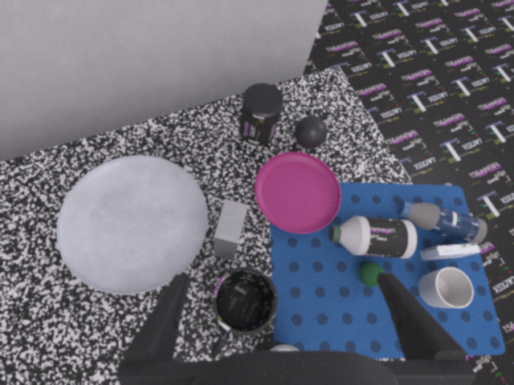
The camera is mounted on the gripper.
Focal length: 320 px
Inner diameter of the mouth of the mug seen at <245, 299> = 0.080m
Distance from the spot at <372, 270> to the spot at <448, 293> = 0.167m
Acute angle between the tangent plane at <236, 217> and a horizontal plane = 0 degrees
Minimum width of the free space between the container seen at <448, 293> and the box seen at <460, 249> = 0.022m
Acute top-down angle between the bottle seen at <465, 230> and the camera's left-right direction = 16 degrees
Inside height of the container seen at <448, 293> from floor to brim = 0.054m
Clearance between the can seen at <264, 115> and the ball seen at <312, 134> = 0.036m
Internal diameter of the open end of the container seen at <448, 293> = 0.062m
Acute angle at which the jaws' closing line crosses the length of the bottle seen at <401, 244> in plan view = 3 degrees
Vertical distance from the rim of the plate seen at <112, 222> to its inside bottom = 0.018m
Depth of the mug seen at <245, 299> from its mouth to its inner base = 0.112m
